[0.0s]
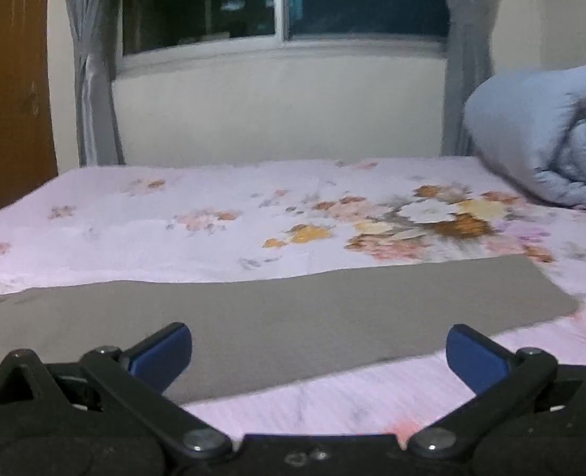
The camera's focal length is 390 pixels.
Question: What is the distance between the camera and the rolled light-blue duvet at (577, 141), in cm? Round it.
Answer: 62 centimeters

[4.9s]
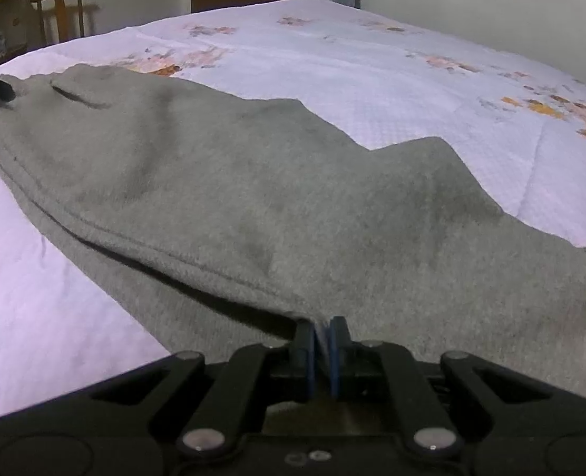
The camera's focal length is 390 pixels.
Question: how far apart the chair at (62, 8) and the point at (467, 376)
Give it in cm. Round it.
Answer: 234 centimeters

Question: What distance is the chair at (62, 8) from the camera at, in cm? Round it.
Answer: 157 centimeters

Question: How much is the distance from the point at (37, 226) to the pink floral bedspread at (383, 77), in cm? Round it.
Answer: 47 centimeters

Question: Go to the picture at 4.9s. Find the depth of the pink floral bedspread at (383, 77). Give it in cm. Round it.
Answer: 51 centimeters

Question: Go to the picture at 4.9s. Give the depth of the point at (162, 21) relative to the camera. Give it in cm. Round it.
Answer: 83 centimeters

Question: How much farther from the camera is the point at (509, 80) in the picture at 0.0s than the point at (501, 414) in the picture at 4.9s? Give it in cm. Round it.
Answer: 77 centimeters

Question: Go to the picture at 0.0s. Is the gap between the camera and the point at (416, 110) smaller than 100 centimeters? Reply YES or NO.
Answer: NO

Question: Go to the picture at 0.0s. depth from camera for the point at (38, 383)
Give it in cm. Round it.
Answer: 7 centimeters

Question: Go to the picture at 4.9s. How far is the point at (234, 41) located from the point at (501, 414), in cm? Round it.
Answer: 76 centimeters

